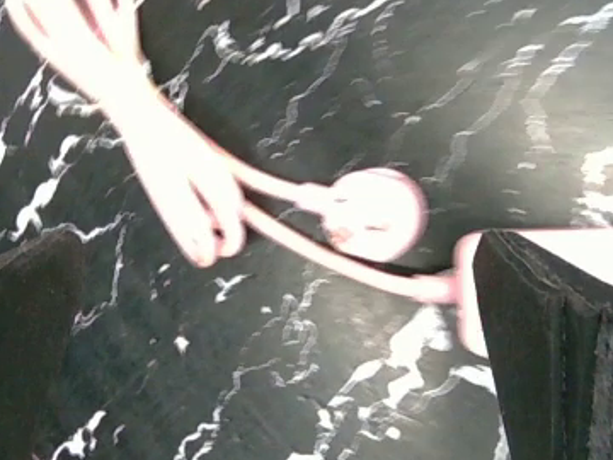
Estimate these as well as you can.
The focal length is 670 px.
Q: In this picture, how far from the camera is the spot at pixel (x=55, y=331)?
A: 13.7 centimetres or so.
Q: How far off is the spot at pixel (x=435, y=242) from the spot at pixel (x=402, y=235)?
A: They're about 1.4 centimetres apart.
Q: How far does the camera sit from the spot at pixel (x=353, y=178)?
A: 27.5 centimetres or so.
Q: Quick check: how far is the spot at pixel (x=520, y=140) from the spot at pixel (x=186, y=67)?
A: That's roughly 14.6 centimetres.
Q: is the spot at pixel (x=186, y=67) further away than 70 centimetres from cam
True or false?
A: False
